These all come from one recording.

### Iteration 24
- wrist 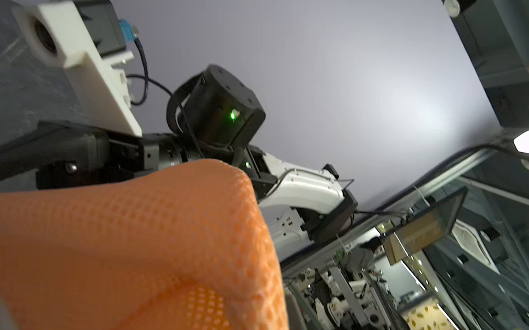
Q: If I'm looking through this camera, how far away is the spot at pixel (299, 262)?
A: I'd say 31.0 inches.
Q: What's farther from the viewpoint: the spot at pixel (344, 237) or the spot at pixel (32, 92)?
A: It's the spot at pixel (344, 237).

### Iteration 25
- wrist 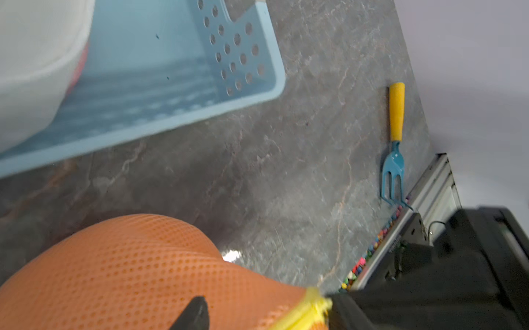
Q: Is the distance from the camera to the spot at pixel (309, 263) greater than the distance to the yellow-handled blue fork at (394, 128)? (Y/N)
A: N.
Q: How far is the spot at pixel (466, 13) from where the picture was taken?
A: Roughly 17.7 inches.
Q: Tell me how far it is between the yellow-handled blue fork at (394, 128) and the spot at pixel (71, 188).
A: It comes to 17.9 inches.
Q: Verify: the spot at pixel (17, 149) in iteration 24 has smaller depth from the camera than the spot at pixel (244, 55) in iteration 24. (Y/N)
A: Y.

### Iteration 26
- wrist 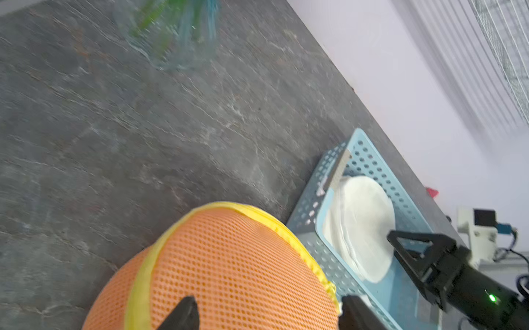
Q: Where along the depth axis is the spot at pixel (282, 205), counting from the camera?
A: About 14.5 inches.
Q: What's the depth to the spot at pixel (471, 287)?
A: Somewhere near 11.6 inches.
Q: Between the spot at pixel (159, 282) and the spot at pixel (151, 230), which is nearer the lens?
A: The spot at pixel (159, 282).

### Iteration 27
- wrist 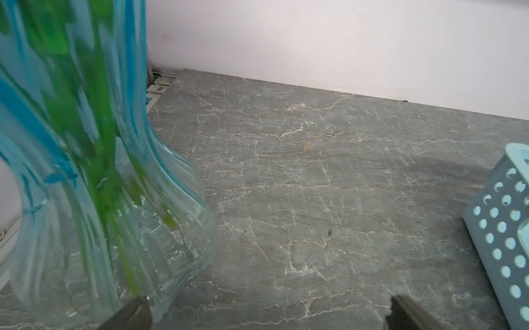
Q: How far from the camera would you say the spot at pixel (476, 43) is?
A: Close to 15.1 inches.
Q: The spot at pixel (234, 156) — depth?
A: Around 11.6 inches.
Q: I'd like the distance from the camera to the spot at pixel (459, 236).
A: Somewhere near 9.5 inches.
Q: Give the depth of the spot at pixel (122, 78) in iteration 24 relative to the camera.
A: Approximately 6.9 inches.
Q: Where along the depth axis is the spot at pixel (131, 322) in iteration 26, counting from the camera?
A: 5.1 inches.
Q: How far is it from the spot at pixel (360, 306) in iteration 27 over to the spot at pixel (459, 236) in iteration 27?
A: Somewhere around 5.3 inches.
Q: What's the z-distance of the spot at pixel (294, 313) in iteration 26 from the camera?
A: It's 7.4 inches away.
